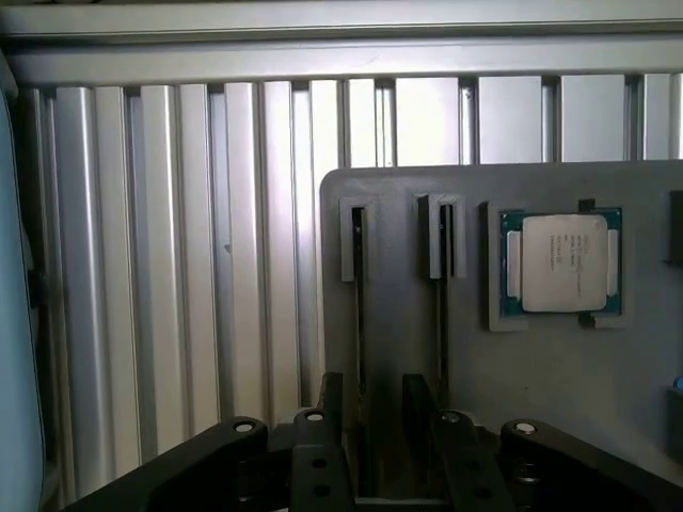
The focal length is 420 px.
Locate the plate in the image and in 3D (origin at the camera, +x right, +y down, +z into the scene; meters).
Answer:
(555,373), at (0.102, 0.053, 0.197)

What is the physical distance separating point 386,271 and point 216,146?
103 millimetres

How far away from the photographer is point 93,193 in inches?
8.07

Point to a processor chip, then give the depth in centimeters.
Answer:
(561, 262), 18.0 centimeters

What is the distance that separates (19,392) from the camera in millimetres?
168

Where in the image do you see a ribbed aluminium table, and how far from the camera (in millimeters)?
(161, 299), 207 millimeters

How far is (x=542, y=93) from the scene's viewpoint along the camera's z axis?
203 mm

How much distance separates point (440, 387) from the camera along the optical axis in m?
0.196

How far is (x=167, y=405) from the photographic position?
20.8cm

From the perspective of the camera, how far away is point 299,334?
0.208 meters

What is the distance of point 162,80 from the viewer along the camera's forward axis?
0.660 feet

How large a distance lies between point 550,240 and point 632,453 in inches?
4.51

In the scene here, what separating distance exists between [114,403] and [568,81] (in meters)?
0.273

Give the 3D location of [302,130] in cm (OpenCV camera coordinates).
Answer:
(-1.8, -6.3, 20.4)

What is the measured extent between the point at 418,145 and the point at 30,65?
0.191 meters

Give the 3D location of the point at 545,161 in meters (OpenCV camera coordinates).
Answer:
(0.099, -0.048, 0.202)

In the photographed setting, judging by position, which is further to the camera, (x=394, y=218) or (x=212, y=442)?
(x=394, y=218)

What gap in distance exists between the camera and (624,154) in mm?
204

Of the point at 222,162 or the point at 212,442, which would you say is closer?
the point at 212,442

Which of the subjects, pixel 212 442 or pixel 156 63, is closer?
pixel 212 442
